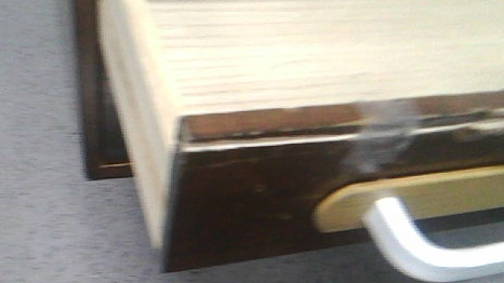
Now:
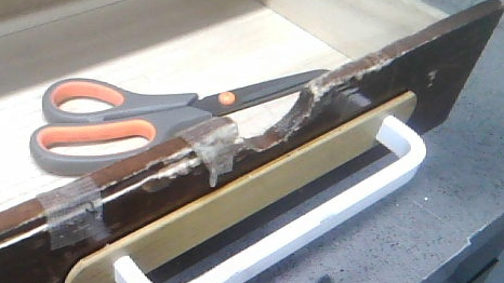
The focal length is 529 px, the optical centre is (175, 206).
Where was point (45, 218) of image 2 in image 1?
[358, 128]
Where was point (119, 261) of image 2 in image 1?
[385, 200]
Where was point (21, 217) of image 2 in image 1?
[334, 118]
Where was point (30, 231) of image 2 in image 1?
[340, 136]
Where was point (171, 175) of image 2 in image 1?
[486, 130]
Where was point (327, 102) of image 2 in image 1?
out of view
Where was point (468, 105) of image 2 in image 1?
out of view
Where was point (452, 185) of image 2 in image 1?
out of view
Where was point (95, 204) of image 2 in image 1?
[408, 132]
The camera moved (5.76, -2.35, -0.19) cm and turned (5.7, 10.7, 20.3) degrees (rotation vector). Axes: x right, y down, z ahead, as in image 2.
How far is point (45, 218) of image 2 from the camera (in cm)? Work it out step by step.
Same point in image 1: (358, 128)
Lens distortion: small
Without the rotation = (358, 128) rotated by (-5.7, -10.7, -20.3) degrees = (226, 144)
Shift in x = 226 - 45 = 181 px
Pixels from centre = 226 - 175 = 51 px
Depth = (focal length * move right - pixels from centre * move ahead) / shift = (529 * 5.76 - 51 * (-0.19)) / 181 = (3047.04 - (-9.69)) / 181 = 3056.73 / 181 = 16.9 cm
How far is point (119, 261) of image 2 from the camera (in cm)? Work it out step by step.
Same point in image 1: (385, 200)
Lens distortion: small
Without the rotation = (385, 200) rotated by (-5.7, -10.7, -20.3) degrees = (274, 199)
Shift in x = 274 - 119 = 155 px
Pixels from centre = 274 - 175 = 99 px
Depth = (focal length * move right - pixels from centre * move ahead) / shift = (529 * 5.76 - 99 * (-0.19)) / 155 = (3047.04 - (-18.81)) / 155 = 3065.85 / 155 = 19.8 cm
